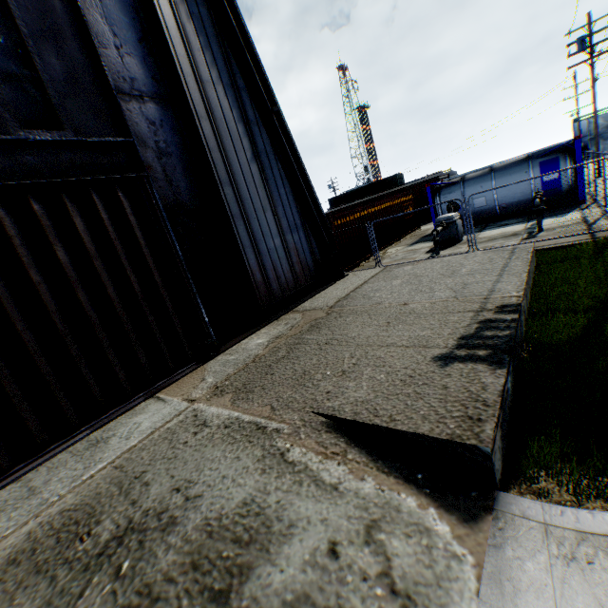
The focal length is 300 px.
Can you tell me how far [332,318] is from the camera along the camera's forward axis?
7.52 m

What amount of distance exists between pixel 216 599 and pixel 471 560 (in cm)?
200

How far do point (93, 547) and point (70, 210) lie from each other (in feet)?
17.4

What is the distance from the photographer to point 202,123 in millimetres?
8008

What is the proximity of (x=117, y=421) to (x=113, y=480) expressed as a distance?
6.36ft

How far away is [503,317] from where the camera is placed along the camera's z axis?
4938 mm

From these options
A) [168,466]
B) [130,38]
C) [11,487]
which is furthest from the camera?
[130,38]

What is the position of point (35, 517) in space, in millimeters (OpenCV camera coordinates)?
(-3255, 2587, 3688)

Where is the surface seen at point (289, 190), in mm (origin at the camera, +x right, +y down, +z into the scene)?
(-504, -3886, 10406)

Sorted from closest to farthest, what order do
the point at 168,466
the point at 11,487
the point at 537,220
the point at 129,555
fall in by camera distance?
the point at 129,555 → the point at 168,466 → the point at 11,487 → the point at 537,220

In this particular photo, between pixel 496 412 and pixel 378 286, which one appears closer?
pixel 496 412

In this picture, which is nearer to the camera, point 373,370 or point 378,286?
point 373,370

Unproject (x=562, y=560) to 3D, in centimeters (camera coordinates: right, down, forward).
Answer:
(189, 188, 222)

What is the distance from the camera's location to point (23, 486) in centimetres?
443

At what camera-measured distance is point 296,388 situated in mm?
4777

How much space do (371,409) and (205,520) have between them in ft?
6.87

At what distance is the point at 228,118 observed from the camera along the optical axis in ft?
28.4

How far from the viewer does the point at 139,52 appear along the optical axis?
6.86 m

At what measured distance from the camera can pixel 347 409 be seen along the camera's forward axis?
3.86 metres

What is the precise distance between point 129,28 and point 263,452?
9117mm

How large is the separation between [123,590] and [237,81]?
1107cm

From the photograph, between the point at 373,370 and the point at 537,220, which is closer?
the point at 373,370

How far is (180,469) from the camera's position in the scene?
3.72 meters
